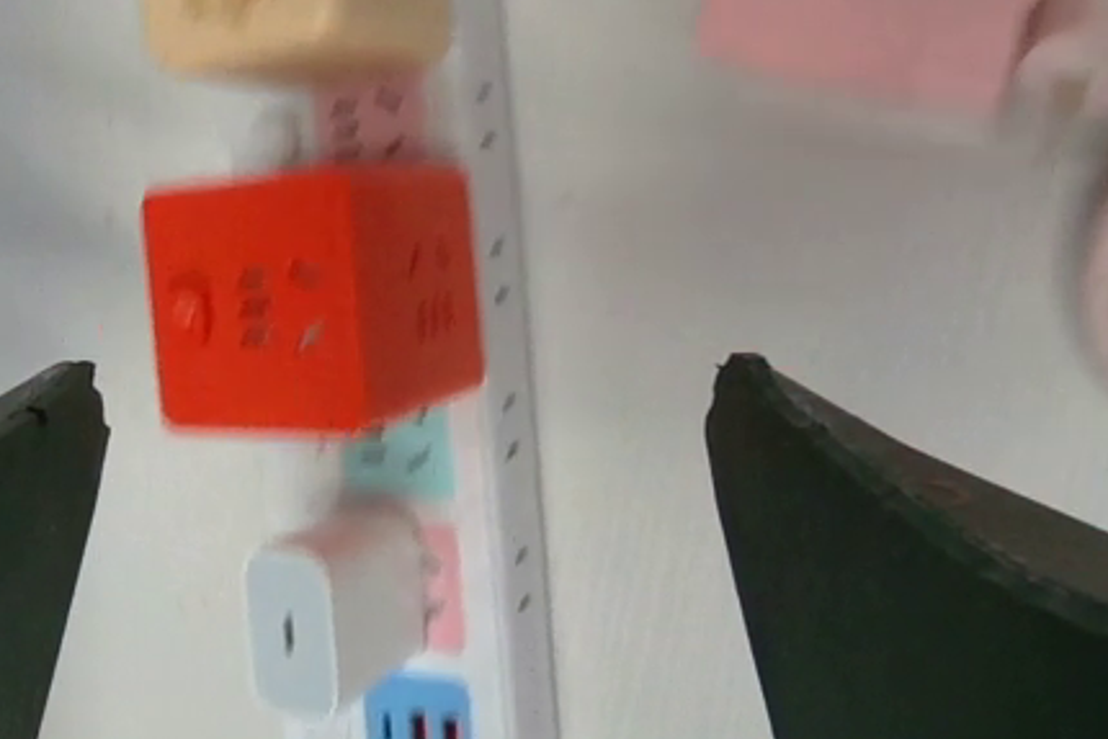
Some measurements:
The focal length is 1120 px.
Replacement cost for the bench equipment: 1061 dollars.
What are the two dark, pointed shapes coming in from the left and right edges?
The gripper's fingers
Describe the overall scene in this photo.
A close-up view looks onto a pale surface where a white strip with sockets holds a red cube with slots and a white plug-in block. Parts of a beige object and a pink object show at the top. Two dark gripper fingers reach in from the left and right edges.
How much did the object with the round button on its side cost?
The photo can't show what it cost, so I can't tell.
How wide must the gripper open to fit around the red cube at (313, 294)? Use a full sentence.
The physical width of the red cube at (313, 294) comes out to 7.8 cm.
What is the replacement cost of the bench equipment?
The replacement cost is 1061 dollars.
